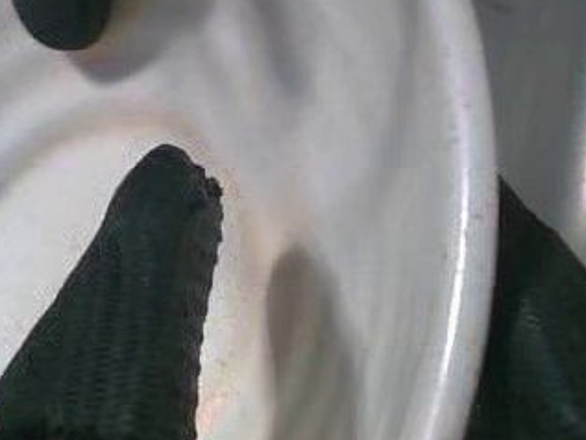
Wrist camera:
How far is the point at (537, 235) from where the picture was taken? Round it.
Around 0.07 meters.
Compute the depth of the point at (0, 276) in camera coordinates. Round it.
Around 0.15 meters.
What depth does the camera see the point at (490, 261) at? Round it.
Around 0.06 meters.
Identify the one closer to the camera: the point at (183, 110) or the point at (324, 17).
The point at (324, 17).
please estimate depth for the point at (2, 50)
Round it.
Around 0.15 meters.
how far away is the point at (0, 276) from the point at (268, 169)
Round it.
Around 0.07 meters.
